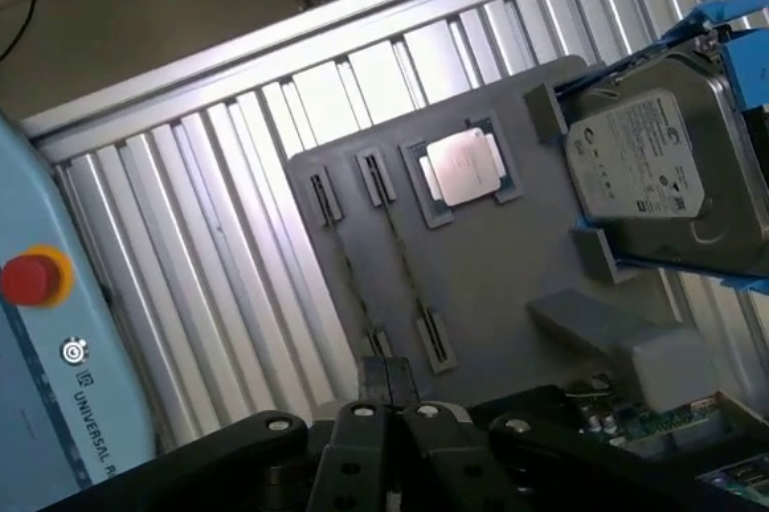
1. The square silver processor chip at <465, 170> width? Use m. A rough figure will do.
0.05
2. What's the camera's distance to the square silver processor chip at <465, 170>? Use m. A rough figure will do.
0.33
